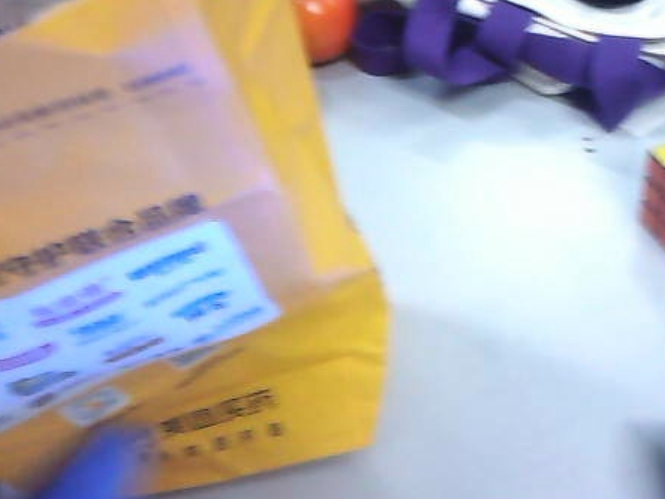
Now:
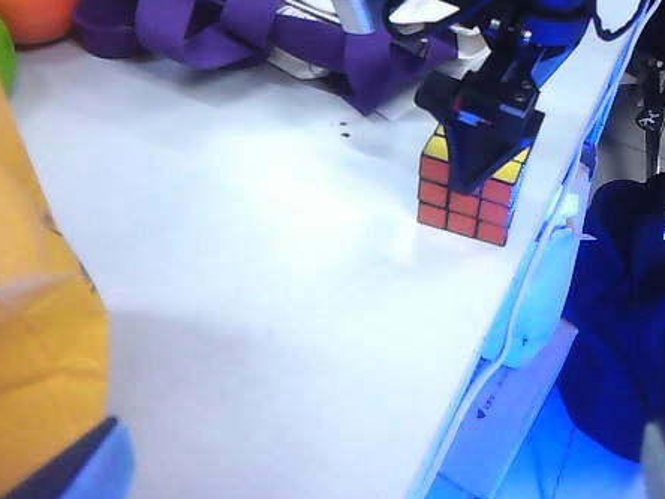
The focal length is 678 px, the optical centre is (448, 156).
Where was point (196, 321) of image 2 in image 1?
[454, 320]
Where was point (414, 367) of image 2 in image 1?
out of view
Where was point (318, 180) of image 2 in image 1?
[563, 194]
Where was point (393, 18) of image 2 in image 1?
[642, 33]
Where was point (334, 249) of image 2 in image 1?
[581, 263]
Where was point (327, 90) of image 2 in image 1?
[570, 106]
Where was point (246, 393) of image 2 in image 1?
[499, 394]
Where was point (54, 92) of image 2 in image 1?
[333, 105]
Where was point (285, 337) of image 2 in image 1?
[534, 345]
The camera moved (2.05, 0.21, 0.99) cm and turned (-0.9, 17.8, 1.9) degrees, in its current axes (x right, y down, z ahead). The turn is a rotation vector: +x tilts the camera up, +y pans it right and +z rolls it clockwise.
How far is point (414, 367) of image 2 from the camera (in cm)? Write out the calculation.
Match in image 1: out of view, so can't triangulate
Depth ≈ 35.3 cm
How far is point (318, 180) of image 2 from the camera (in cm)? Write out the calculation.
Match in image 1: (563, 194)
Lens distortion: small
With the camera's turn undone = (563, 194) rotated by (0.9, -17.8, -1.9) degrees = (352, 183)
Disparity in x = 352 − 318 = 34 px
Pixels from centre = 352 − 448 = -96 px
Depth = (focal length × move right − pixels from centre × move ahead) / disparity = (678 × 2.05 − (-96) × 0.99) / 34 = (1389.9 − (-95.04)) / 34 = 1484.94 / 34 = 43.7 cm
